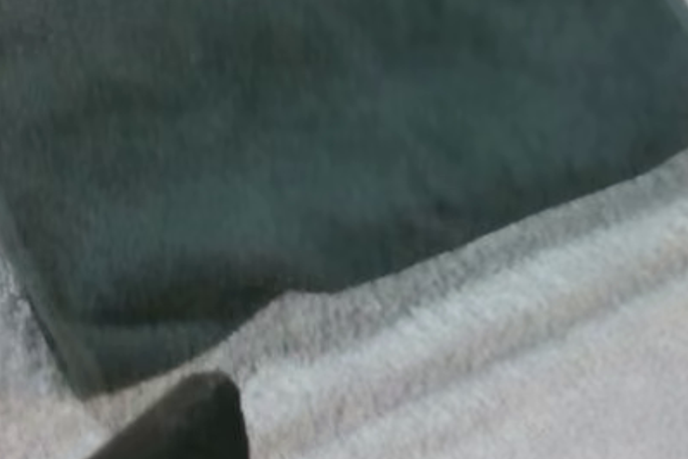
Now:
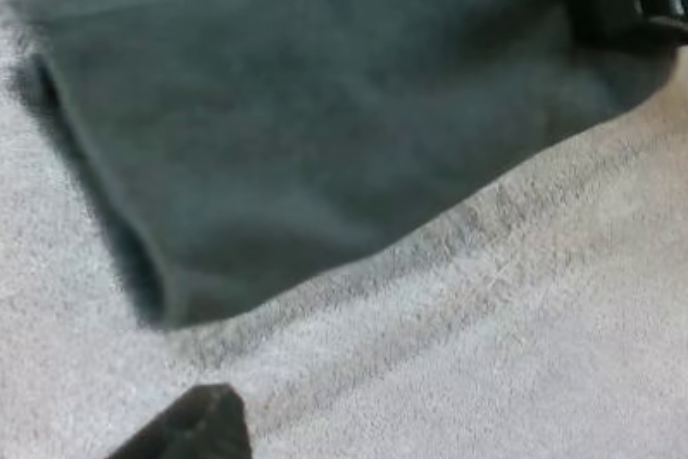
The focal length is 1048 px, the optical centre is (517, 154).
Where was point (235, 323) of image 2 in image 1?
[479, 247]
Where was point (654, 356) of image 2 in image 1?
out of view
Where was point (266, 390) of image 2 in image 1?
[507, 319]
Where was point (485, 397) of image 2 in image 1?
out of view
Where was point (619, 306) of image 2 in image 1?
out of view
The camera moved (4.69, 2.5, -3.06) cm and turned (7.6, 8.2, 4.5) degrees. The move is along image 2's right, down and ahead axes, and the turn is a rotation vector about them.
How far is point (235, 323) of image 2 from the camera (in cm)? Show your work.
In image 1: (479, 247)
Lens distortion: small
Corrected for the turn = (479, 247) rotated by (-7.6, -8.2, -4.5) degrees = (338, 401)
Shift in x = 338 - 235 = 103 px
Pixels from centre = 338 - 517 = -179 px
Depth = (focal length * move right - pixels from centre * move ahead) / shift = (1048 * 4.69 - (-179) * (-3.06)) / 103 = (4915.12 - 547.74) / 103 = 4367.38 / 103 = 42.4 cm
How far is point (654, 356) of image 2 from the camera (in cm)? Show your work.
In image 1: out of view, so can't triangulate
Depth by eye ≈ 55.6 cm
